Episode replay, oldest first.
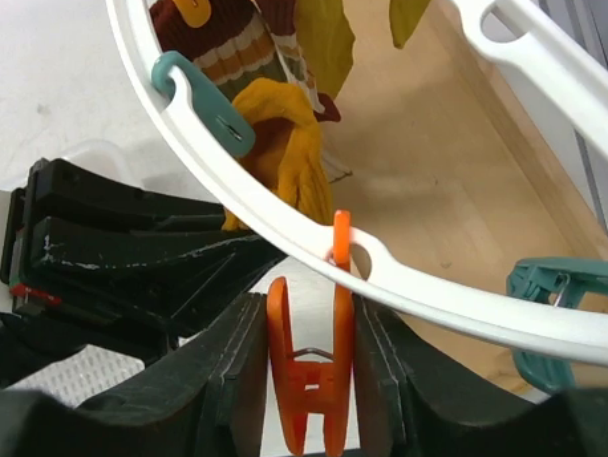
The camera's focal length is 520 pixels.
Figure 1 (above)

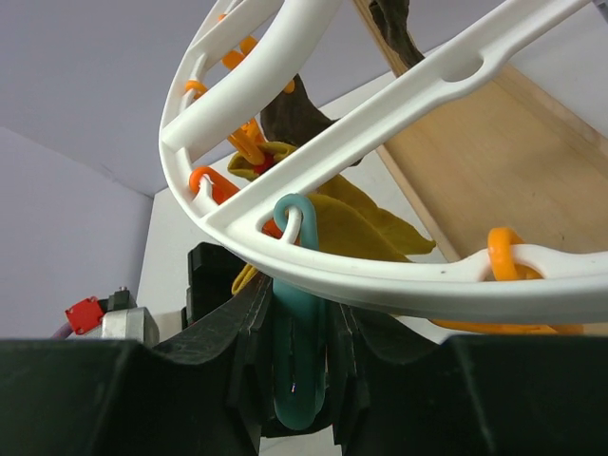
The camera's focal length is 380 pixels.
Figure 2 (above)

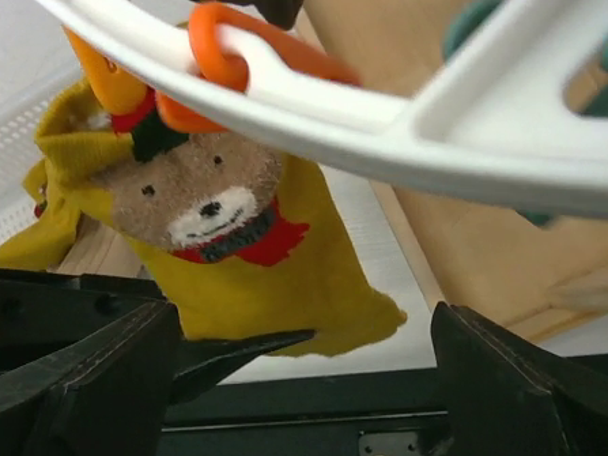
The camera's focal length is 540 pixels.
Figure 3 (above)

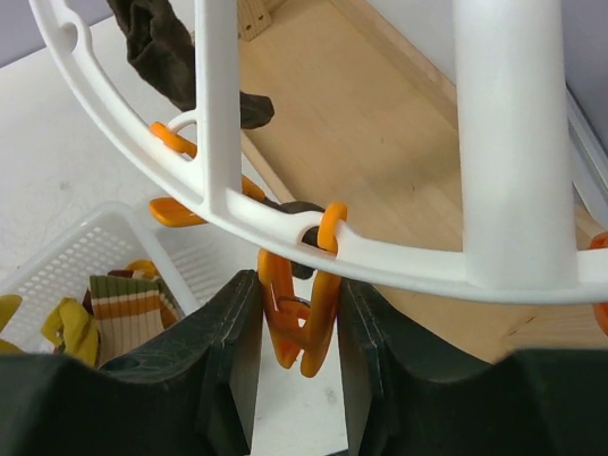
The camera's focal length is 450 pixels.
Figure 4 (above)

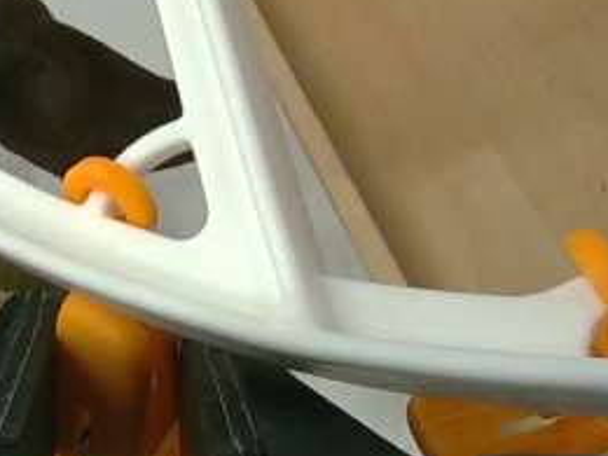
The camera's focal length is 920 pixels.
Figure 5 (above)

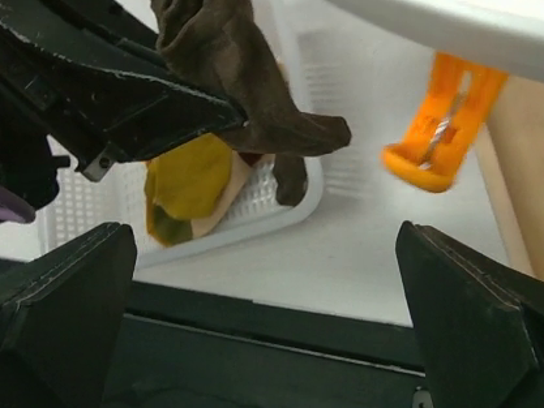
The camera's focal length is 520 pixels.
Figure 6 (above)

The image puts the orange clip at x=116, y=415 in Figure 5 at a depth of 12 cm.
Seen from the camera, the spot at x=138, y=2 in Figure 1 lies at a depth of 16 cm.
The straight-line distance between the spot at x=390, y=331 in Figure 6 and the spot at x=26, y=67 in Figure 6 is 42 cm.
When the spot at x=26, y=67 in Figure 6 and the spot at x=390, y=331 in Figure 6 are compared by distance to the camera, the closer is the spot at x=26, y=67 in Figure 6.
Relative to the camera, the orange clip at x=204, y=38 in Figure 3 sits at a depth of 9 cm.
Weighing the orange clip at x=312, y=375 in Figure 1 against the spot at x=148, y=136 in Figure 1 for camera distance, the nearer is the orange clip at x=312, y=375 in Figure 1.
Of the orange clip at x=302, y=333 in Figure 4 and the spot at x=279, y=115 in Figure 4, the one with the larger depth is the spot at x=279, y=115 in Figure 4.
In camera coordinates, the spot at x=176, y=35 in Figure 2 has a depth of 69 cm.
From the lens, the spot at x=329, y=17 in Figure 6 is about 60 cm away.
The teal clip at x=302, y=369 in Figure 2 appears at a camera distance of 11 cm.
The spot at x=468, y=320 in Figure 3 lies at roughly 12 cm from the camera.
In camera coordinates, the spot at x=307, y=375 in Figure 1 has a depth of 13 cm.
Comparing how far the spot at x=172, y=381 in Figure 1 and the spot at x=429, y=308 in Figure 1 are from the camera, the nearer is the spot at x=172, y=381 in Figure 1.
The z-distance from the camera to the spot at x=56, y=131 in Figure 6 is 26 cm.
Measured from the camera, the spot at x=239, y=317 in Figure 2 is 9 cm away.
